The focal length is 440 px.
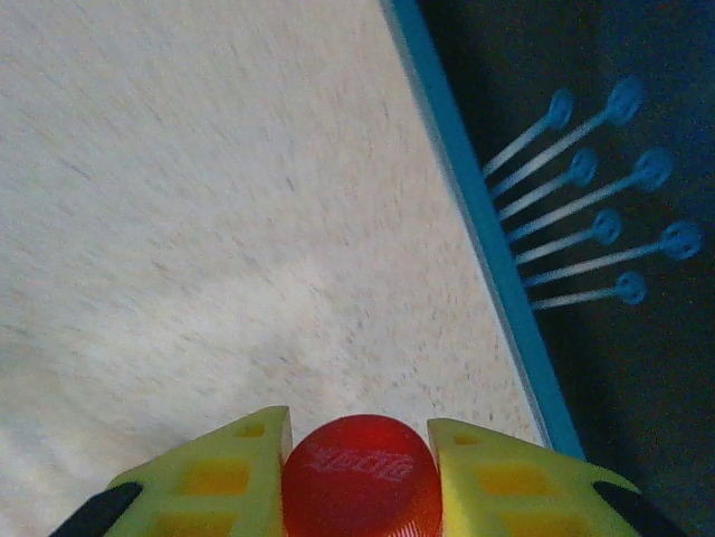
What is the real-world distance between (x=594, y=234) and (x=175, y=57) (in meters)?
0.303

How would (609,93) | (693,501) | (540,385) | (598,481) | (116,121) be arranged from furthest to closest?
(540,385)
(116,121)
(693,501)
(609,93)
(598,481)

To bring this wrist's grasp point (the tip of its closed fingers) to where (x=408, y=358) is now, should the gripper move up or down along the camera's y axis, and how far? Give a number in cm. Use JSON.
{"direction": "down", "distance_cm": 2.4}

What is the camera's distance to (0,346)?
0.847 ft

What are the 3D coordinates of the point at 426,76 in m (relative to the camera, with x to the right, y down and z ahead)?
(0.054, -0.159, 0.352)

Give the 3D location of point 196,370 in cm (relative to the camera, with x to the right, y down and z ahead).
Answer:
(-10.3, 6.2, 27.6)

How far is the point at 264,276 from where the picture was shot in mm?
294

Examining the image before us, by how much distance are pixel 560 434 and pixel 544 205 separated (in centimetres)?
16.8

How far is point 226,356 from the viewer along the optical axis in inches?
11.06

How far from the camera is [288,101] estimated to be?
1.046 ft

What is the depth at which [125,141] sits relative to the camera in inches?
11.51

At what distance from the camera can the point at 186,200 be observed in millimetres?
293

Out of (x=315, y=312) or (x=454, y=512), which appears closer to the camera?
(x=454, y=512)

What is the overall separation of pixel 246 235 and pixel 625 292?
0.770 feet

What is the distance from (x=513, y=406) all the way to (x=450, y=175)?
0.585 feet

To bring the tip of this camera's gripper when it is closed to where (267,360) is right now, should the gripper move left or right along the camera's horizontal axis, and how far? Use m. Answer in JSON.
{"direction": "left", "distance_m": 0.061}

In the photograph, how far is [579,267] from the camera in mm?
274

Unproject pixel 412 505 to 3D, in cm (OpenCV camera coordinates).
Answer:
(0.9, 3.9, 7.2)

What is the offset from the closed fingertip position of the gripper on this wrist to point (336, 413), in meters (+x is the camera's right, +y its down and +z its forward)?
(-0.016, 0.058, 0.194)

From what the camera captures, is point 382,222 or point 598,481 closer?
point 598,481

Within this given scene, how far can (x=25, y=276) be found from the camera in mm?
267

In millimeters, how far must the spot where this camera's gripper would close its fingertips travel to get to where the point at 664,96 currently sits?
201

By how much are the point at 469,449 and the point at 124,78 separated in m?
0.333

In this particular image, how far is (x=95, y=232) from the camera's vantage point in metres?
0.279

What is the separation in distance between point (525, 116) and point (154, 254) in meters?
0.256

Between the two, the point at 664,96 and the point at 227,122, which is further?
the point at 227,122

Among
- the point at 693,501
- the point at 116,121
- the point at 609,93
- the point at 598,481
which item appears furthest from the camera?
the point at 116,121
